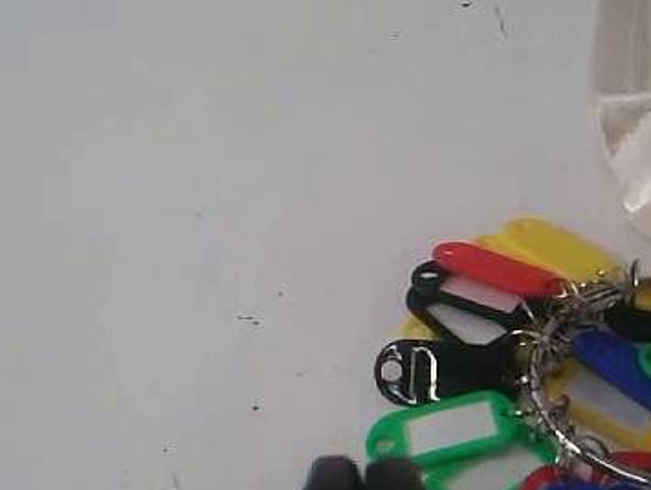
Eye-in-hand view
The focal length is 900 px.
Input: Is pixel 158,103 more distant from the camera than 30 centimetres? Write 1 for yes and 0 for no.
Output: 1
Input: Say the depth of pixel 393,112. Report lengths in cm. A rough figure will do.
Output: Somewhere near 41 centimetres.
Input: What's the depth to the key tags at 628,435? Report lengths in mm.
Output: The camera is 266 millimetres from the key tags at 628,435.
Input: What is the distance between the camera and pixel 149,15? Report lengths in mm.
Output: Pixel 149,15 sits about 517 millimetres away.
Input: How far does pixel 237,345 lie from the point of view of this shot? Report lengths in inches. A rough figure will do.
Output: It's 12 inches away.
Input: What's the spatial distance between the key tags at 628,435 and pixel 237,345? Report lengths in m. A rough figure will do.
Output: Somewhere around 0.13 metres.
